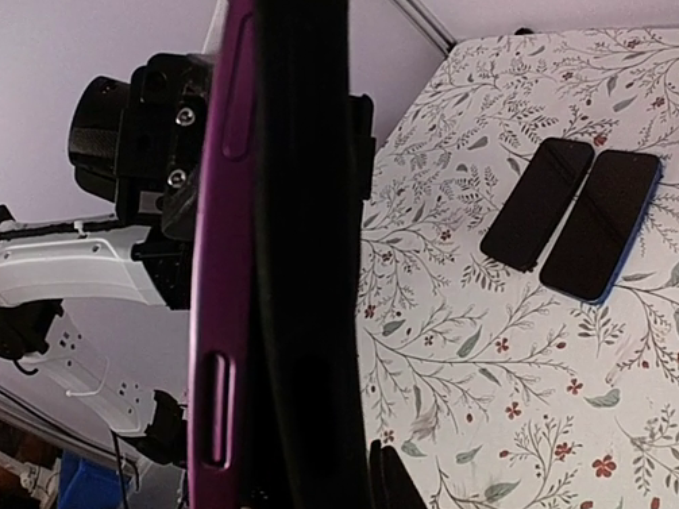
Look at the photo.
If this photo were printed on thin paper and viewed from the printed side, on which side would the phone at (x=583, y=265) be: right or left?
right
From the camera's view, to sweep the phone away from the gripper, do you sweep to the left?
no
